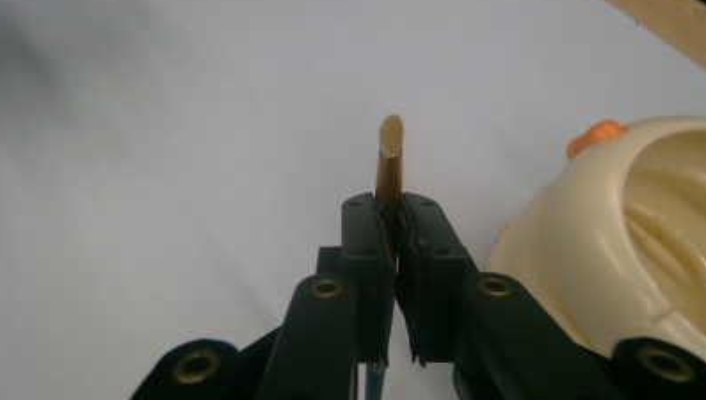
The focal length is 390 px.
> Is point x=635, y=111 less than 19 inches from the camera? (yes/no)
Yes.
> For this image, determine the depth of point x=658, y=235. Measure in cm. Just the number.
19.1
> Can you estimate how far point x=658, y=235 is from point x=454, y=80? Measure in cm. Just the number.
15.0
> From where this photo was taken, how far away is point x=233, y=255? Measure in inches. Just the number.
8.3
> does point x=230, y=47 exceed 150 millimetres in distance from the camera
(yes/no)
Yes.
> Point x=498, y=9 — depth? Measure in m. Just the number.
0.296
